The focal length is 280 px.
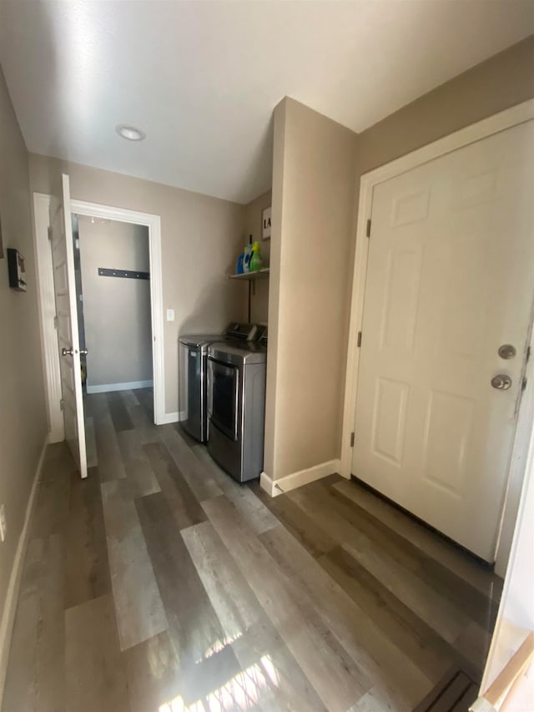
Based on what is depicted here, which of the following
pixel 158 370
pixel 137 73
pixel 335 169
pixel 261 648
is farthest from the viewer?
pixel 158 370

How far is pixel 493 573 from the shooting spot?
4.53ft

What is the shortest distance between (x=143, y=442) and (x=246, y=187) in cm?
260

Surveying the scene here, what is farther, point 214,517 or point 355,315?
point 355,315

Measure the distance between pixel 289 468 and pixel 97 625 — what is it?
1.22 metres

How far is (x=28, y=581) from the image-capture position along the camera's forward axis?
1.25 meters

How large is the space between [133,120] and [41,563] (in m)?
2.55

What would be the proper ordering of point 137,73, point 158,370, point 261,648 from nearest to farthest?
point 261,648 → point 137,73 → point 158,370

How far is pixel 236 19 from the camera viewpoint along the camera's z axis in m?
1.17

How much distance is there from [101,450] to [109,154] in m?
2.39

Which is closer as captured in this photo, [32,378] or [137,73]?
[137,73]

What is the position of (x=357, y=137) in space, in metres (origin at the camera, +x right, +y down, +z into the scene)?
(0.62, -1.49, 1.91)

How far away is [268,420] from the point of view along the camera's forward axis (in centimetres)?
190

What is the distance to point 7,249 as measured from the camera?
144 cm

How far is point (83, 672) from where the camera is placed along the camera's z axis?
94cm

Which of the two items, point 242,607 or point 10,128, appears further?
point 10,128

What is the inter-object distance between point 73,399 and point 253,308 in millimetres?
1857

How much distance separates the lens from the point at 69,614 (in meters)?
1.11

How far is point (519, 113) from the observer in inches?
47.7

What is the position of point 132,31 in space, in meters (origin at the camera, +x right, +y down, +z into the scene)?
(-0.59, -1.42, 1.23)

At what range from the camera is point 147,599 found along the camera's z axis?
3.91 feet

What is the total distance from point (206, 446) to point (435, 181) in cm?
251

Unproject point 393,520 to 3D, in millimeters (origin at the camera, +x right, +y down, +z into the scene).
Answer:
(776, 1009, 1724)
